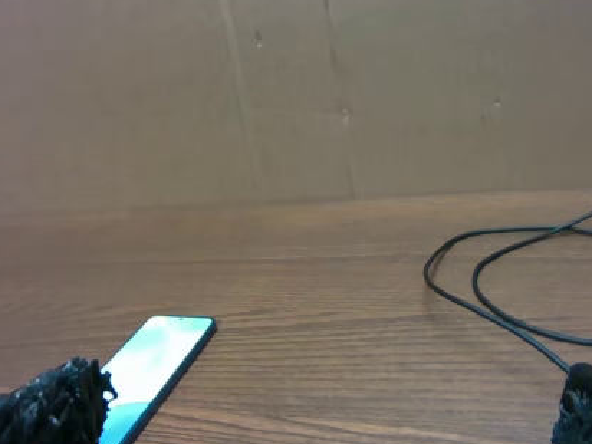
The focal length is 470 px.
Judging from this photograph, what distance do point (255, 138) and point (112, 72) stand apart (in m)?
0.232

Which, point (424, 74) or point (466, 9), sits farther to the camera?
point (424, 74)

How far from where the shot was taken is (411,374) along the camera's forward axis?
0.338 meters

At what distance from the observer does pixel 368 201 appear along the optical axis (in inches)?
24.80

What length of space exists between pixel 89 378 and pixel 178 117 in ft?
2.095

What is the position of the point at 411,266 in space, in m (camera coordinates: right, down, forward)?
(0.118, 0.045, 0.464)

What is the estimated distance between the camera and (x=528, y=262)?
1.406ft

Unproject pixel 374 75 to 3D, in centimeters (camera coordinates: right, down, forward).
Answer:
(9.9, -18.3, 57.3)

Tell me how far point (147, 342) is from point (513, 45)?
1.623 feet

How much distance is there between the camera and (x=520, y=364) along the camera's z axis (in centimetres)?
32.1

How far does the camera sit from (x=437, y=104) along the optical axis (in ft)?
1.842

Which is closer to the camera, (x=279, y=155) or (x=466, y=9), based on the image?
(x=466, y=9)

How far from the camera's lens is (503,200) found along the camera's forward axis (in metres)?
0.552

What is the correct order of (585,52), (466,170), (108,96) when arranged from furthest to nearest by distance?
(108,96) > (466,170) > (585,52)

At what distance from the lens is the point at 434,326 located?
0.377 metres

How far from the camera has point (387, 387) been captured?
332 mm

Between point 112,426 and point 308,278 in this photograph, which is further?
point 308,278

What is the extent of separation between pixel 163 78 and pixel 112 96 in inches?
3.77

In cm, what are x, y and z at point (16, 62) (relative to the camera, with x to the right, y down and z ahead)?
(-42.5, -24.4, 74.4)

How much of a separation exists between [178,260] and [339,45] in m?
0.332

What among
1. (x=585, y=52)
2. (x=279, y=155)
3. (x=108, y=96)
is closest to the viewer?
(x=585, y=52)

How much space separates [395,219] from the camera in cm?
56.8

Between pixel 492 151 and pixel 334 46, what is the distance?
0.779ft
